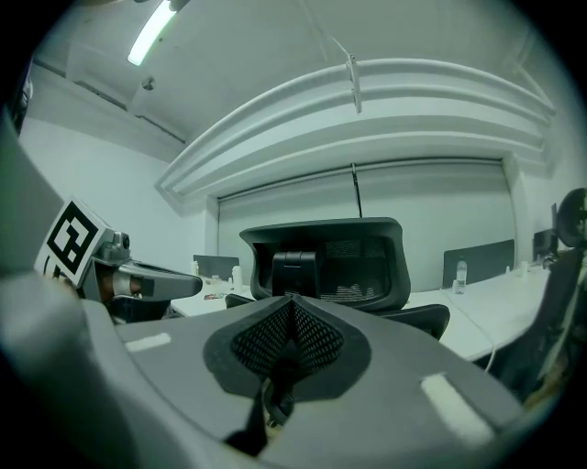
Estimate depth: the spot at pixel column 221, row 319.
66 millimetres.
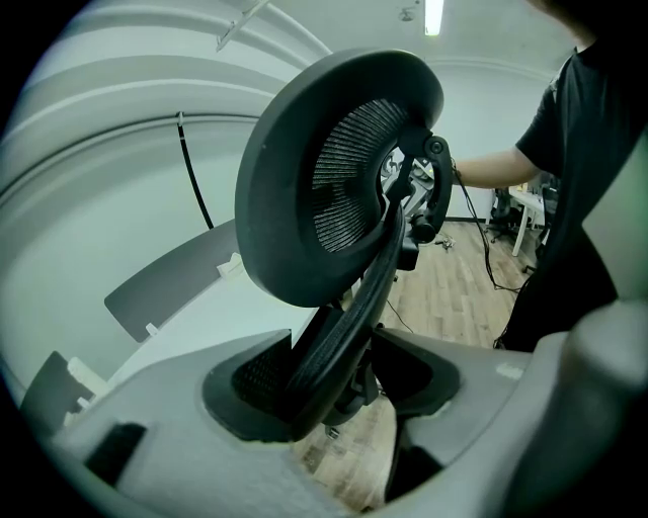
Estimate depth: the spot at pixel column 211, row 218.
873 millimetres.
